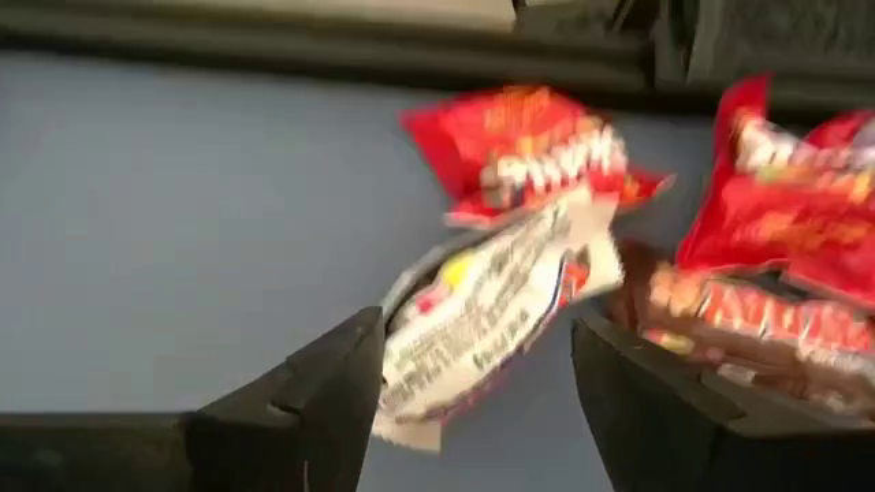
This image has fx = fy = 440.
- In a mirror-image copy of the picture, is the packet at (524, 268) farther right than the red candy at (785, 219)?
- Yes
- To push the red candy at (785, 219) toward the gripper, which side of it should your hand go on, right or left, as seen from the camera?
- Right
